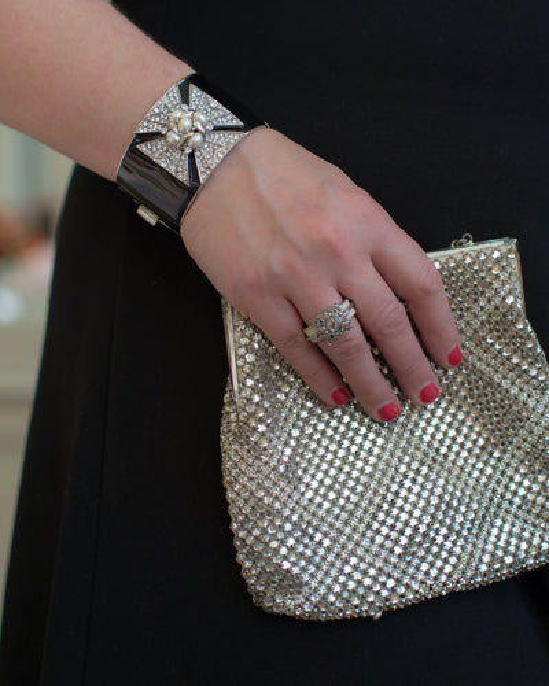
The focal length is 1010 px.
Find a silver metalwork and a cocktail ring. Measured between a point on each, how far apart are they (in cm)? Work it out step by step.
Silver metalwork: at (188, 132), depth ≈ 47.0 cm
Cocktail ring: at (331, 323), depth ≈ 45.4 cm
Offset across the image ≈ 11.0 cm
Depth offset = 47.0 - 45.4 = 1.6 cm
Total distance = √(offset across the image² + depth offset²) = √(11.0² + 1.6²) = 11.1 cm
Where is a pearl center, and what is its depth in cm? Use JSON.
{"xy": [187, 129], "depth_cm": 46.9}
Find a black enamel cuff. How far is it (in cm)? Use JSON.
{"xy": [180, 147], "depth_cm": 47.2}
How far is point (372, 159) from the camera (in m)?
0.51
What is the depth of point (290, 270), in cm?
45.1
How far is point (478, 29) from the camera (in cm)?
51.3
